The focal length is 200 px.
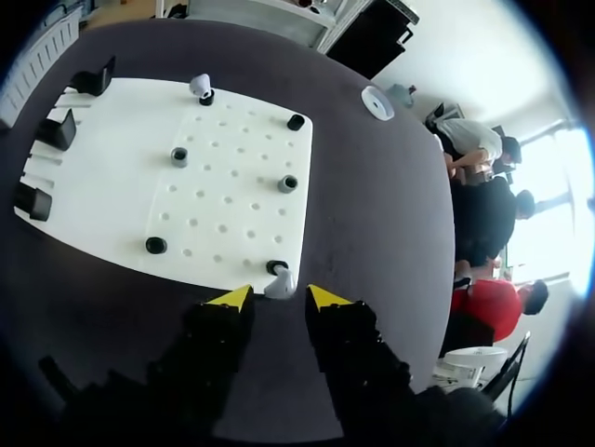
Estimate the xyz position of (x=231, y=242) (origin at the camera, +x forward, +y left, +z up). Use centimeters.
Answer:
(12.8, 3.7, -1.7)

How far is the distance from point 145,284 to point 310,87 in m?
0.253

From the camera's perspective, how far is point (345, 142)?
197 millimetres

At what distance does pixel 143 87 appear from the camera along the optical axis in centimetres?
11.4

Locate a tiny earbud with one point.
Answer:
[280, 284]

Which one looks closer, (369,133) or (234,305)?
(234,305)

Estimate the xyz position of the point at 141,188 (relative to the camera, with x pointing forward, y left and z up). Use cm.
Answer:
(10.8, 9.9, 2.0)

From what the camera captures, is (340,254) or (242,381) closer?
(242,381)

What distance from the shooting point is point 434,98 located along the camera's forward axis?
51.93 inches

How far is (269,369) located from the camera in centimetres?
12.3

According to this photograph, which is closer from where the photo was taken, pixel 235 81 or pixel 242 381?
pixel 242 381

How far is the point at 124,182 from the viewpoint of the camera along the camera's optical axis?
102 millimetres

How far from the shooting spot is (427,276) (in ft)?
0.744

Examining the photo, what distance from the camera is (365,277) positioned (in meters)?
0.175

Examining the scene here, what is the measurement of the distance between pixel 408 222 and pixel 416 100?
2137mm

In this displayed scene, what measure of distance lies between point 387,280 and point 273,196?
153mm

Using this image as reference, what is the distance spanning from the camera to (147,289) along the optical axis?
101 mm

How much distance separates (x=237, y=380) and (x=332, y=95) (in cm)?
31.3
